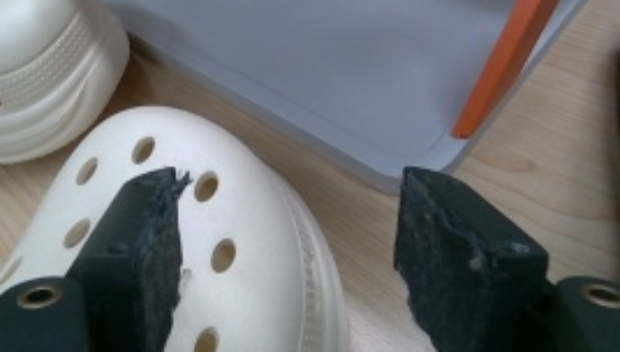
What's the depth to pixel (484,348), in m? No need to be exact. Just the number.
0.08
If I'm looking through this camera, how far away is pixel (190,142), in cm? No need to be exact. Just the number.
15
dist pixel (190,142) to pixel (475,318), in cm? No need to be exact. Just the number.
10
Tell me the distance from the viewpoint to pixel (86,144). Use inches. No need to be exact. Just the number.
6
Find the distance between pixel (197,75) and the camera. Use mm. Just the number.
247
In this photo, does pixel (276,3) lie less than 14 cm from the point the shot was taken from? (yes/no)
No.
